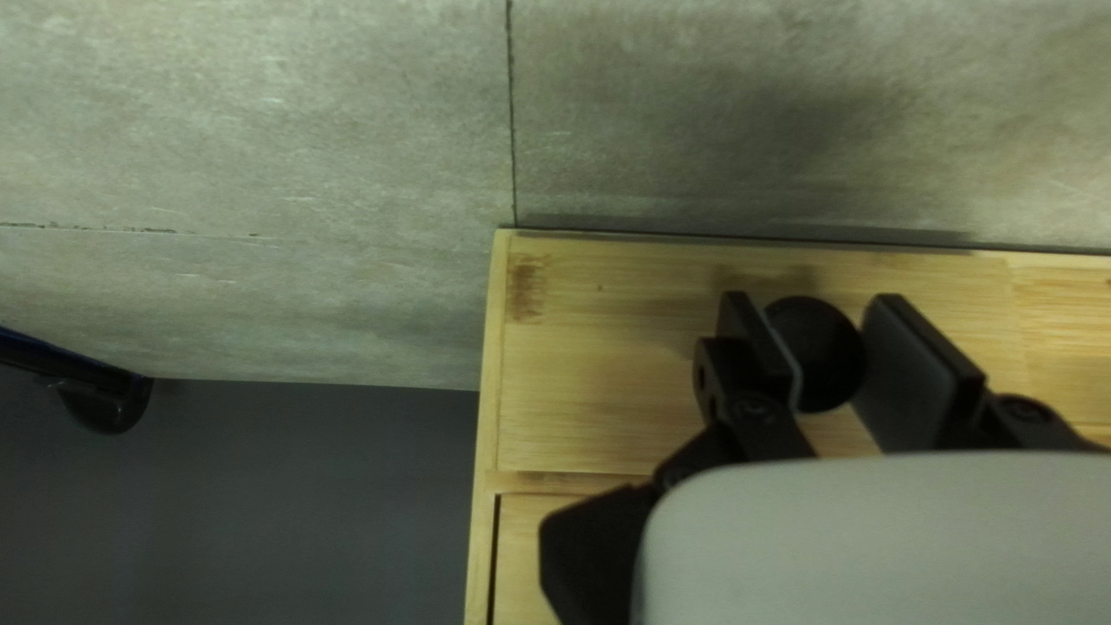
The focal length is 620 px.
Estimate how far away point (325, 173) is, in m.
0.180
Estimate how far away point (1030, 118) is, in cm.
14.5
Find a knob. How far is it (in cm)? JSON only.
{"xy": [819, 352], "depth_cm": 15.5}
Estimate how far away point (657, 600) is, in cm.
6.9
